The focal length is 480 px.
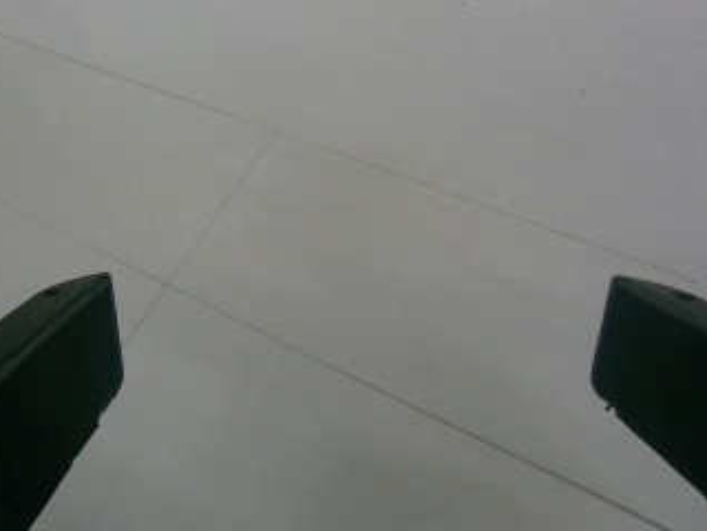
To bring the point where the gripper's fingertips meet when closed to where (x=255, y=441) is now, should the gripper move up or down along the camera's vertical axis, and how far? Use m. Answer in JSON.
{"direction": "down", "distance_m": 0.056}

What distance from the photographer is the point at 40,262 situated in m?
0.201

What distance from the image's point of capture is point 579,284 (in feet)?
0.652

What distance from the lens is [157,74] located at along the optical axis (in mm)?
254

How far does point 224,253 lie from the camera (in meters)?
0.204

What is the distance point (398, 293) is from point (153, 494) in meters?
0.116

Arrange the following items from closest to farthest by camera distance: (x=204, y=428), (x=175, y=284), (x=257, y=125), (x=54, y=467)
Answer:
(x=54, y=467) → (x=204, y=428) → (x=175, y=284) → (x=257, y=125)

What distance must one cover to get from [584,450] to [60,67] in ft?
1.028

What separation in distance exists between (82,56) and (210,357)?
201mm

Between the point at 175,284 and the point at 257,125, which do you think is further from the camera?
the point at 257,125

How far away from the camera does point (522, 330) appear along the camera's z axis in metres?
0.189

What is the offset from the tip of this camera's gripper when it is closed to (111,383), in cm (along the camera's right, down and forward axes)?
(-4.1, 1.4, -3.2)

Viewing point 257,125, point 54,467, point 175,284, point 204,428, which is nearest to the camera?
point 54,467

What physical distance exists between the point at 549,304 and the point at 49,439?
0.177m

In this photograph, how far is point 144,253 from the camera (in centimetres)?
20.3

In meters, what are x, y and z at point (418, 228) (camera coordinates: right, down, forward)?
(0.027, -0.016, 0.210)

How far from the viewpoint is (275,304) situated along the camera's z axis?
0.193 m

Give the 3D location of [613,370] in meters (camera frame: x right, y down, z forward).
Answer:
(0.047, 0.019, 0.092)

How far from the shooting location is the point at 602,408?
0.580 feet

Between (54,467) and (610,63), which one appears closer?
(54,467)

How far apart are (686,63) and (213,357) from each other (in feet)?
0.884

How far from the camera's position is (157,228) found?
0.209 meters

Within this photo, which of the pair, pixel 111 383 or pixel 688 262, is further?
pixel 688 262

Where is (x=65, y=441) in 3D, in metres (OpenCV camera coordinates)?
(-0.043, 0.026, 0.068)

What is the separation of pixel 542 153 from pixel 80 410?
21.7 cm

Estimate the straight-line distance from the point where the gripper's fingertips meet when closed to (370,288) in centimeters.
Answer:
8.4

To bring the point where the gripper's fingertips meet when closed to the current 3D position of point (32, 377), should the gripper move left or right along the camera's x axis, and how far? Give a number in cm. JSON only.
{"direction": "left", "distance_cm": 4.2}
